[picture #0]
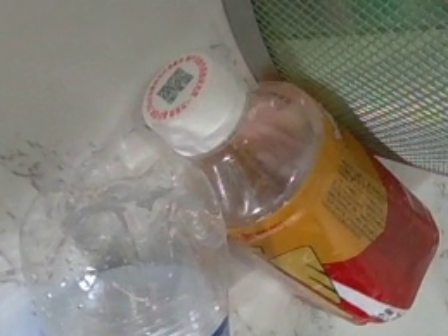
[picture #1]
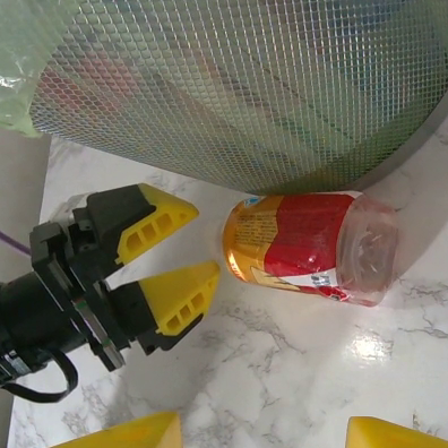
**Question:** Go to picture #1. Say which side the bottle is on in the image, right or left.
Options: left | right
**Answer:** right

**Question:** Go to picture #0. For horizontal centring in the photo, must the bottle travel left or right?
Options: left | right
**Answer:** left

